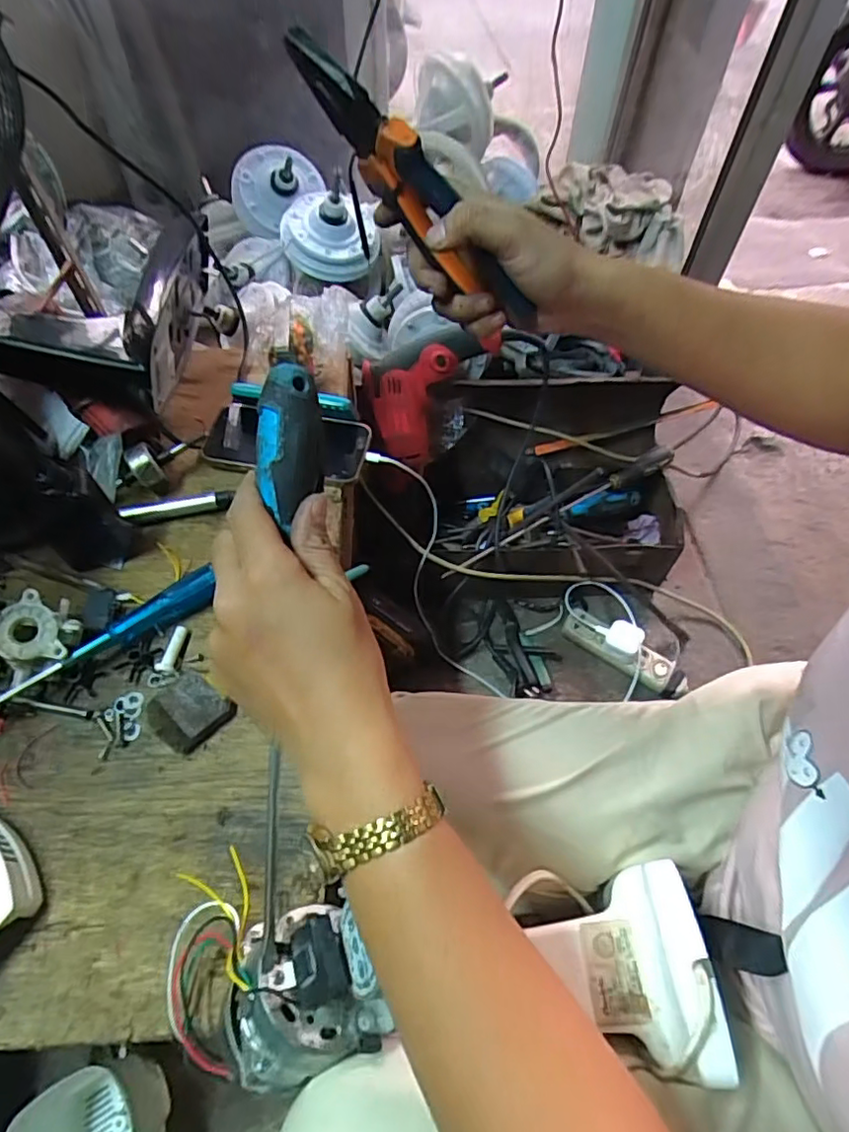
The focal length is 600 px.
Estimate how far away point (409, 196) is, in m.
0.330
